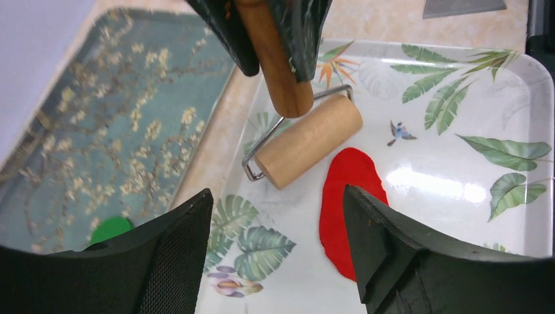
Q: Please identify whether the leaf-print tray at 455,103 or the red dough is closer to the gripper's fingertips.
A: the red dough
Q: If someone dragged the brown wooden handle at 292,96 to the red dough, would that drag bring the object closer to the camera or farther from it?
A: farther
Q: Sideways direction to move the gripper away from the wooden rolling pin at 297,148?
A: left
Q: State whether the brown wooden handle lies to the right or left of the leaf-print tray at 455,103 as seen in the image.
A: left
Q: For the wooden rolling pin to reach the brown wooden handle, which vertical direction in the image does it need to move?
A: up
